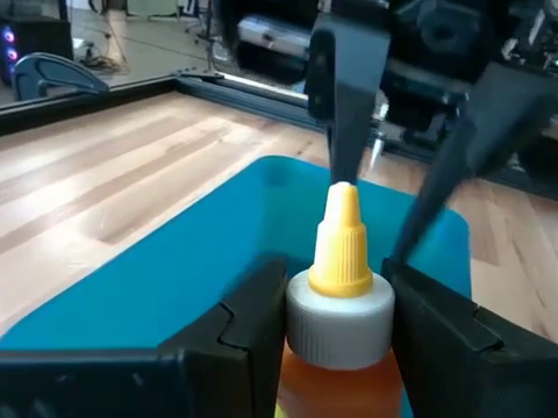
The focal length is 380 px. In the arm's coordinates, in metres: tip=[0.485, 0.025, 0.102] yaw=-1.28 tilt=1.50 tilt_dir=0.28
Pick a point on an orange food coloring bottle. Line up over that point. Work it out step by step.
Orange food coloring bottle: at (334, 304)
Where the gripper would land: below the image
Gap right in the image ≈ -0.006 m
Gap up in the image ≈ -0.022 m (measured parallel to the ground, though from here the point appears above the landing spot)
Image right, in the arm's axes = (cos(yaw), sin(yaw)) = (cos(-1.28), sin(-1.28)) = (0.287, -0.958)
Image up, in the arm's axes = (-sin(yaw), cos(yaw)) = (0.958, 0.287)
Move = gap right × image right + gap up × image up = -0.006 × (0.287, -0.958) + (-0.022) × (0.958, 0.287) = (-0.023, -0.001) m
Goal = tip + move = (0.485, 0.025) + (-0.023, -0.001) = (0.462, 0.024) m
Distance to move = √((-0.023)² + (-0.001)²) = 0.023 m
Lined up to begin with (within 0.02 m)? 0.023 ≥ 0.02, so no
